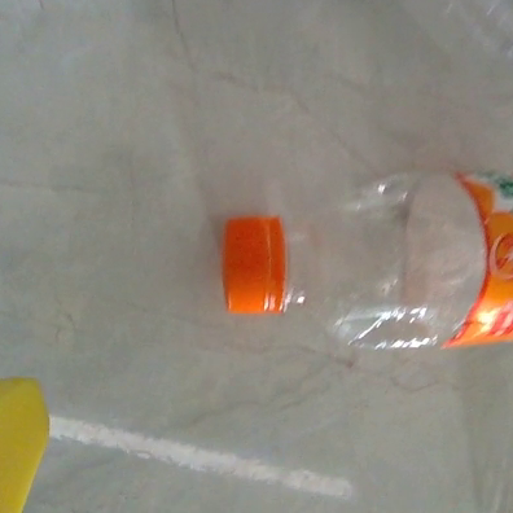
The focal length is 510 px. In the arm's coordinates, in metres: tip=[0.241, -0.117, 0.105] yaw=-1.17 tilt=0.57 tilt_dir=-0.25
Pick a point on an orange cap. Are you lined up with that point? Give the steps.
Orange cap: pixel (255, 266)
Going straight down, the gripper lands at: (206, 314)
Error right in the image ≈ 0.010 m
Error up in the image ≈ 0.019 m
Image right, in the arm's axes = (cos(yaw), sin(yaw)) = (cos(-1.17), sin(-1.17)) = (0.390, -0.921)
Image up, in the arm's axes = (-sin(yaw), cos(yaw)) = (0.921, 0.390)
Move = error right · image right + error up · image up = 0.010 · (0.390, -0.921) + 0.019 · (0.921, 0.390) = (0.021, -0.002) m
Target = tip + move = (0.241, -0.117) + (0.021, -0.002) = (0.262, -0.119) m
Distance to move = √(0.021² + (-0.002)²) = 0.021 m
Lined up (within 0.02 m)? 0.021 ≥ 0.02, so no
